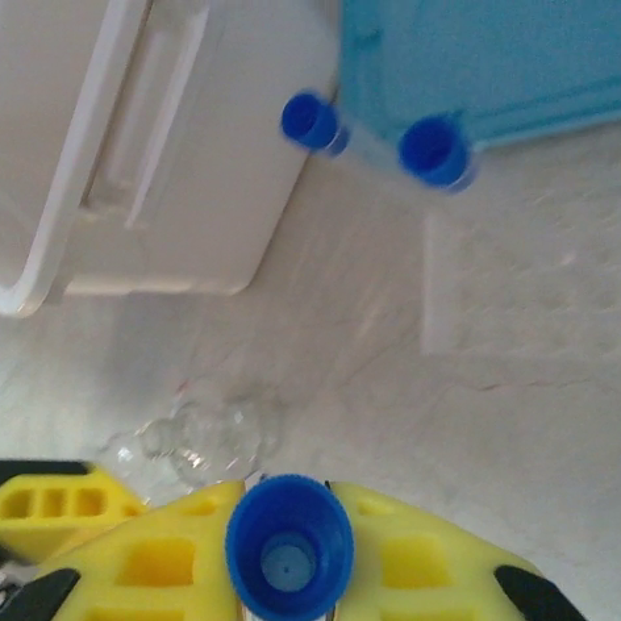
<question>Looking at this photo, is the blue cap @ [290, 533] or the blue lid @ [307, 119] farther from where the picture was taken? Answer in a sentence.</question>
<answer>Seen from the camera, of the blue cap @ [290, 533] and the blue lid @ [307, 119] the further one is the blue lid.</answer>
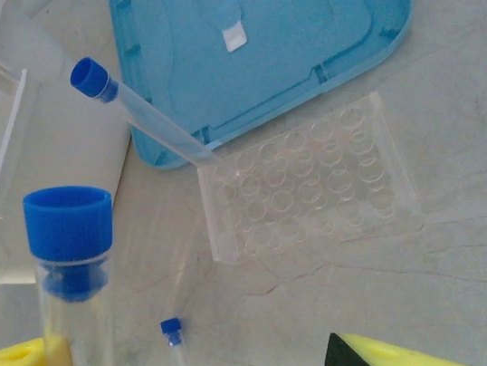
<question>Looking at this photo, is the blue cap @ [91, 79] or the lid @ [294, 50] farther from where the picture was taken? Answer in a sentence.</question>
<answer>Seen from the camera, of the blue cap @ [91, 79] and the lid @ [294, 50] the further one is the lid.</answer>
